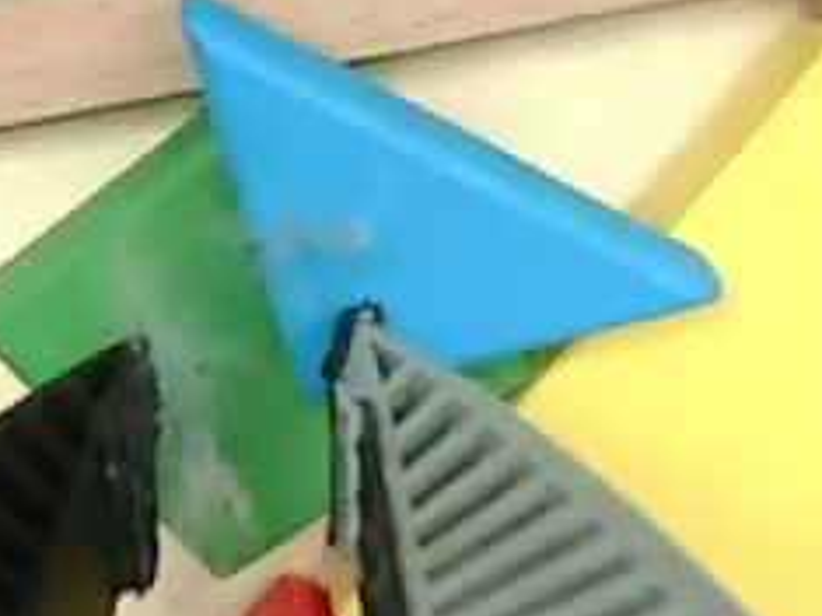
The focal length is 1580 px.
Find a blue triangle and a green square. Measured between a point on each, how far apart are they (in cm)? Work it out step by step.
Blue triangle: at (383, 204), depth ≈ 12.0 cm
Green square: at (148, 260), depth ≈ 13.2 cm
Offset across the image ≈ 1.9 cm
Depth offset = 13.2 - 12.0 = 1.2 cm
Straight-line distance = √(offset across the image² + depth offset²) = √(1.9² + 1.2²) = 2.2 cm
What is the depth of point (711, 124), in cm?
13.2
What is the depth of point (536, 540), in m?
0.099
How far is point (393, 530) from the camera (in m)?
0.102
